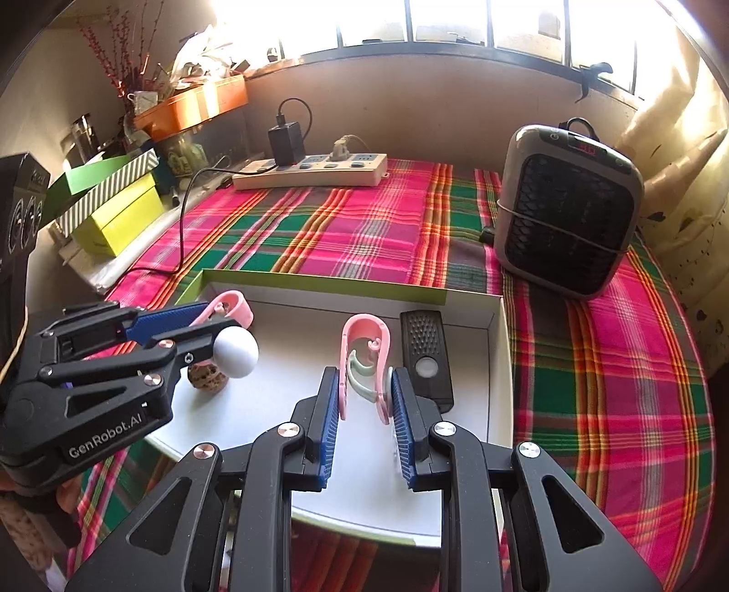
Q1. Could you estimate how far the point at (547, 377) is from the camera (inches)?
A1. Close to 6.3 in.

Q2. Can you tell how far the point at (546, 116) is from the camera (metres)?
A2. About 0.309 m from the camera.

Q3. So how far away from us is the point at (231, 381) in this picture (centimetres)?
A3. About 18.0 cm.

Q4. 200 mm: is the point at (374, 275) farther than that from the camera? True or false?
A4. True.

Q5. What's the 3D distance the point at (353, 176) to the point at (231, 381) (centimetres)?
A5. They're about 30.1 cm apart.

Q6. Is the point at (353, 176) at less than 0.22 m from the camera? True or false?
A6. False.

